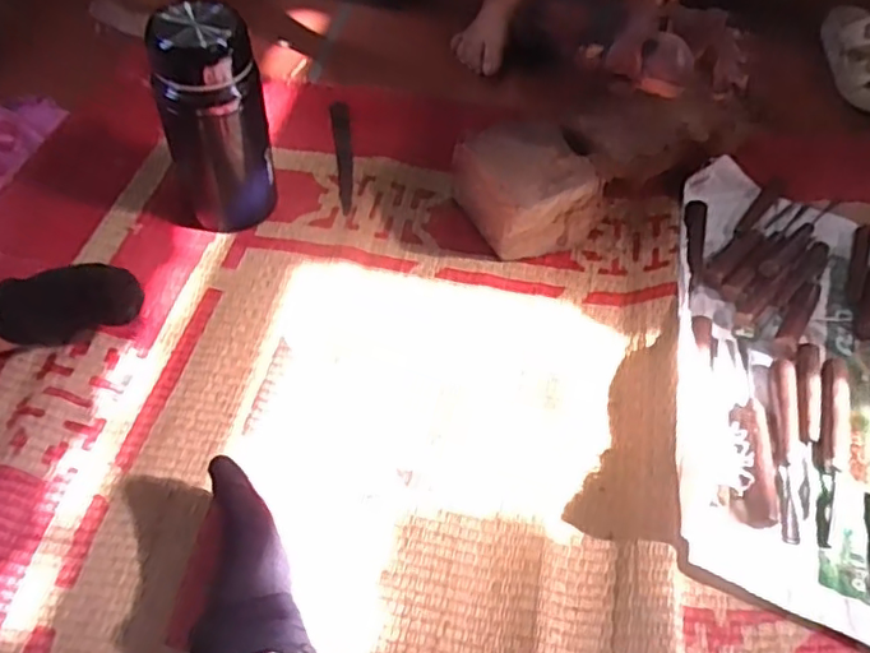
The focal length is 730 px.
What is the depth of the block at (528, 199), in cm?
77.0
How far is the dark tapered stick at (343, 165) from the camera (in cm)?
85.6
